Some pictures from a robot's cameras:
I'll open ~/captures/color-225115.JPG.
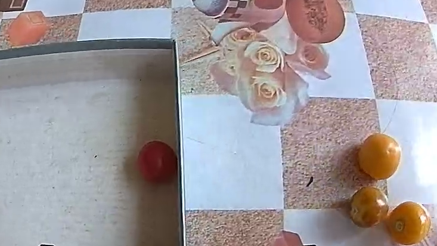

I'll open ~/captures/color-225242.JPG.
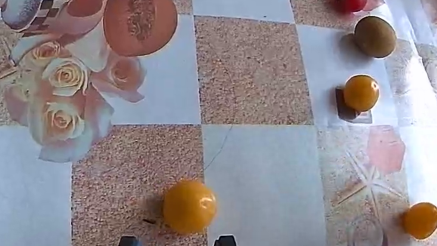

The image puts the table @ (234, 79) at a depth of 19.5 centimetres.
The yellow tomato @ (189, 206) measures 2.5 centimetres across.
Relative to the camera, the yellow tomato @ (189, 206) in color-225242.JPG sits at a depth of 15.7 centimetres.
